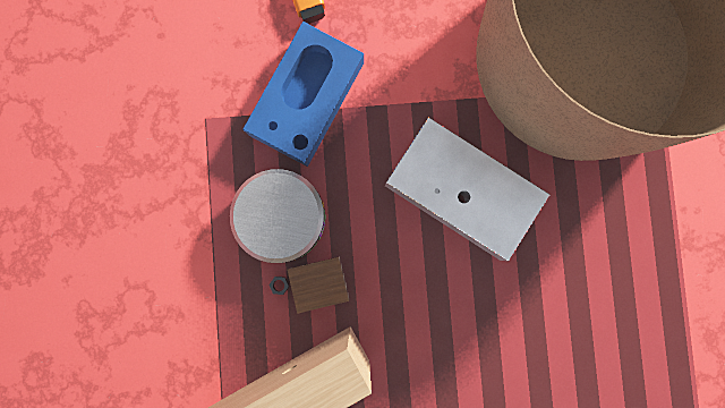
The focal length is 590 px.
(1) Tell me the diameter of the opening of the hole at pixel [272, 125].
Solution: About 0.9cm.
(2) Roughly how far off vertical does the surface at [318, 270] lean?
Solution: About 90 deg.
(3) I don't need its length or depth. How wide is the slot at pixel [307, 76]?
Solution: About 3.2cm.
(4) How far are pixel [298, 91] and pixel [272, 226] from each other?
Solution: About 13.4cm.
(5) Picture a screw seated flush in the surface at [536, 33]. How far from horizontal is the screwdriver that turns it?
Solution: About 90 deg.
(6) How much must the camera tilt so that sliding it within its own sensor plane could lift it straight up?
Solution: About 86 deg.
